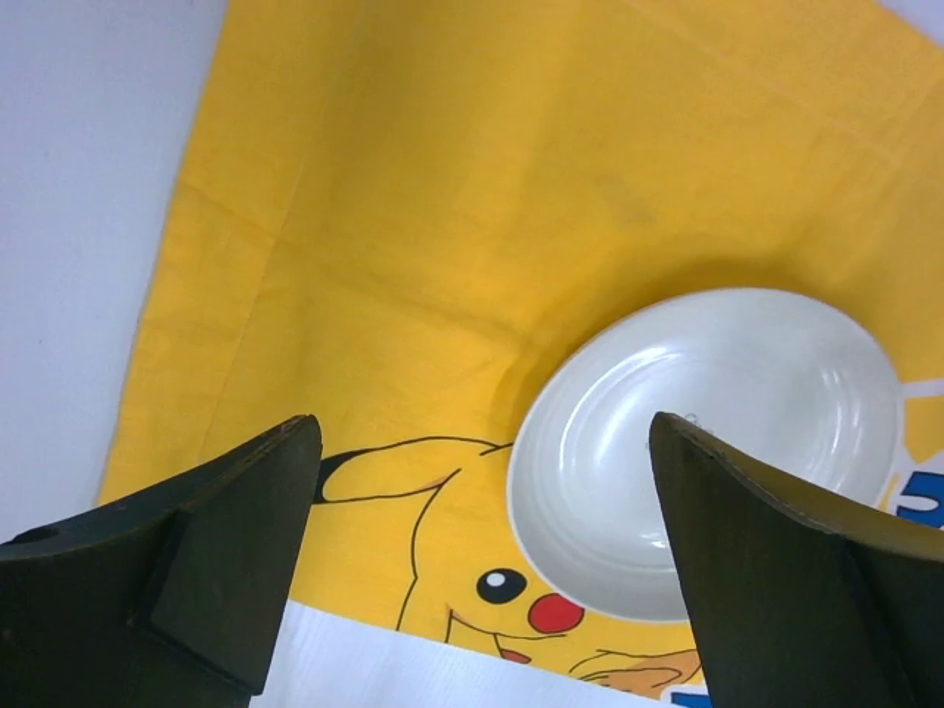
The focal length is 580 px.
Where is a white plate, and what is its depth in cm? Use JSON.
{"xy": [772, 369], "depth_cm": 28.1}
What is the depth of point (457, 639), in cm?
35.8
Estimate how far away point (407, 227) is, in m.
0.248
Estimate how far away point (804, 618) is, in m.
0.077
